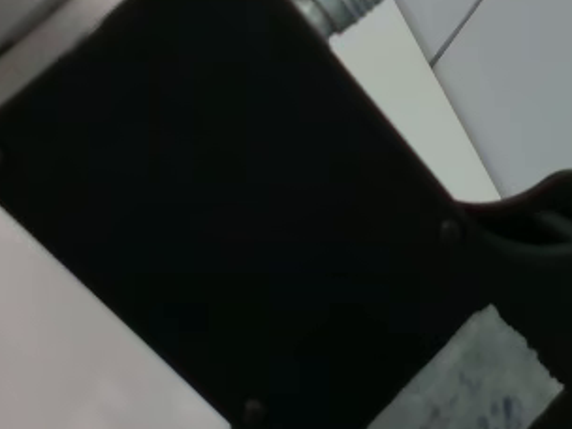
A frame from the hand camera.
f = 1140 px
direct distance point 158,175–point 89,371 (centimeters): 20.7
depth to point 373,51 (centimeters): 54.3
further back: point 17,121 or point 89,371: point 89,371
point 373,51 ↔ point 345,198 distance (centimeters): 41.9
